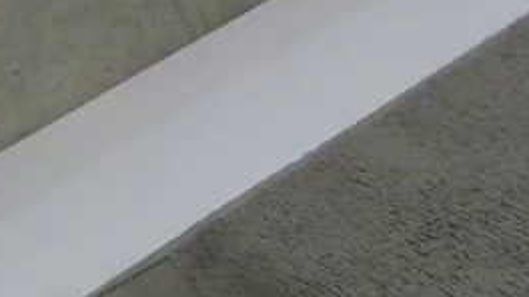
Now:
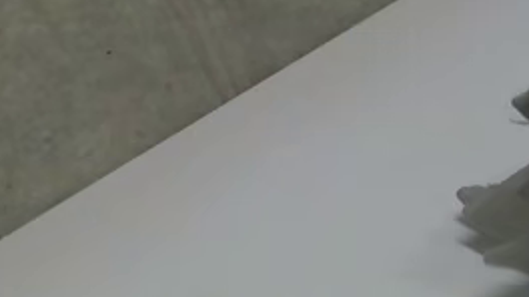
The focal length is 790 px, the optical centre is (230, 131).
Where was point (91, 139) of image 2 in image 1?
[58, 73]
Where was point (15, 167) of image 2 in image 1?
out of view
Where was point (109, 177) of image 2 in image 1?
[76, 112]
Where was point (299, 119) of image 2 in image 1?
[268, 54]
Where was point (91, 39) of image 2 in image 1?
out of view
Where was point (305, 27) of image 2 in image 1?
out of view
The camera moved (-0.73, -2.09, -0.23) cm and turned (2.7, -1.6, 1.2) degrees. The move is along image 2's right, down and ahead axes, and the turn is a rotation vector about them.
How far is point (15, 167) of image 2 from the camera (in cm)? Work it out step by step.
Match in image 1: out of view, so can't triangulate
Depth ≈ 62.6 cm
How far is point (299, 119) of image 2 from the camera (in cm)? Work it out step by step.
Match in image 1: (268, 54)
Lens distortion: small
Corrected for the turn = (268, 54) rotated by (-2.7, 1.6, -1.2) degrees = (289, 90)
Shift in y = 90 − 119 = -29 px
Pixels from centre = 90 − 131 = -41 px
Depth = (focal length × move down − pixels from centre × move ahead) / shift = (790 × (-2.09) − (-41) × (-0.23)) / (-29) = (-1651.1 − 9.43) / (-29) = -1660.53 / (-29) = 57.3 cm
